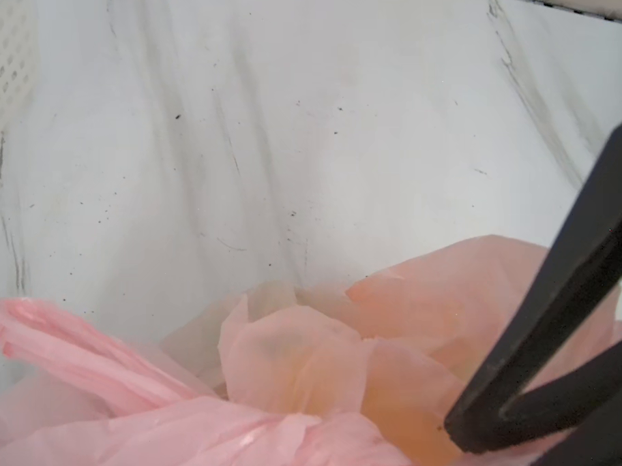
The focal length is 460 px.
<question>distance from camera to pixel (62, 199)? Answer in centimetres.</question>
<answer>29.9 centimetres</answer>
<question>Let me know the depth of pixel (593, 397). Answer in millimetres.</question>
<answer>102 millimetres</answer>
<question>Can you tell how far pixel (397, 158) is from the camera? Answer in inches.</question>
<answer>14.3 inches</answer>
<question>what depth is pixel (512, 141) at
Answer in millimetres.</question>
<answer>388 millimetres</answer>
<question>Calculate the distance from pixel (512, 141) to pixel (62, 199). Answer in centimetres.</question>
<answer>33.8 centimetres</answer>
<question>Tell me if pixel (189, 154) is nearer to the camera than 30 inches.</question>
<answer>Yes</answer>
